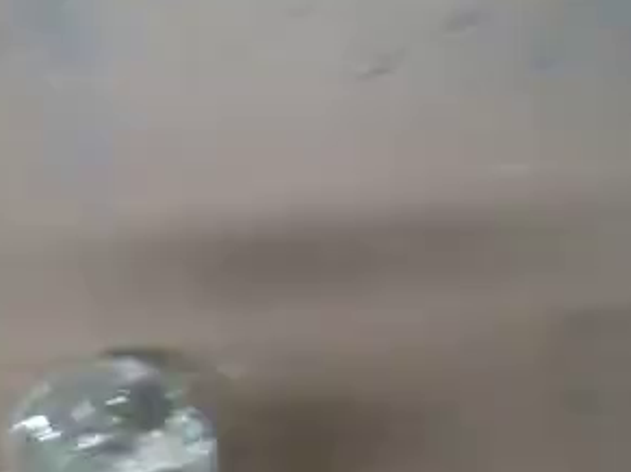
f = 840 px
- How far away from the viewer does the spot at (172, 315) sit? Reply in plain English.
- The picture puts the spot at (172, 315) at a depth of 0.333 m.
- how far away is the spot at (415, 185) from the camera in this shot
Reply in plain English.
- The distance from the camera to the spot at (415, 185) is 0.332 m.
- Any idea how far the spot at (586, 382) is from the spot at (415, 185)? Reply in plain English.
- Measured in 3D, the distance from the spot at (586, 382) to the spot at (415, 185) is 0.106 m.
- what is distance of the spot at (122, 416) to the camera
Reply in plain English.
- From the viewpoint of this photo, the spot at (122, 416) is 0.321 m away.
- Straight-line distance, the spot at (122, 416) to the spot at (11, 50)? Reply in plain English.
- The segment joining the spot at (122, 416) and the spot at (11, 50) has a length of 0.148 m.
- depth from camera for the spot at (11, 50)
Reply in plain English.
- The distance between the lens and the spot at (11, 50) is 0.316 m.
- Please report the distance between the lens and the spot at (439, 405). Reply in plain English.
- The spot at (439, 405) sits 0.344 m from the camera.
